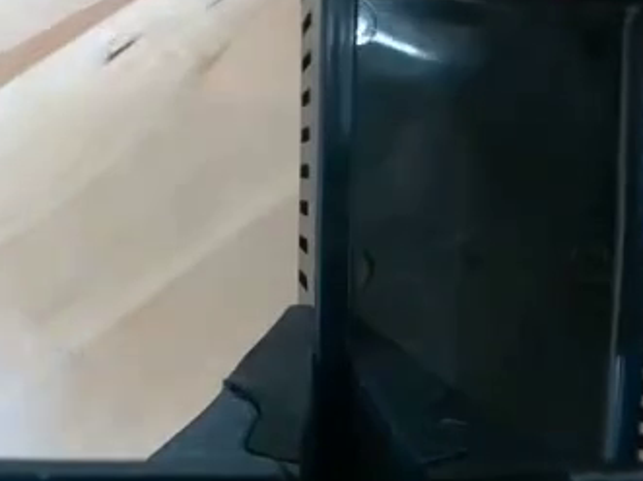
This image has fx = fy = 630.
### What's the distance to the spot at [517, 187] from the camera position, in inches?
7.6 in.

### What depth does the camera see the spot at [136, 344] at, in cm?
21.5 cm.

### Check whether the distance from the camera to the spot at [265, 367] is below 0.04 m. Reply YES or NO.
NO.

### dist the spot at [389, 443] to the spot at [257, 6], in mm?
200 mm.

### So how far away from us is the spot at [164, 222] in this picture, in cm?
22.0 cm.

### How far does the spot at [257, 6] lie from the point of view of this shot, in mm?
233 mm.

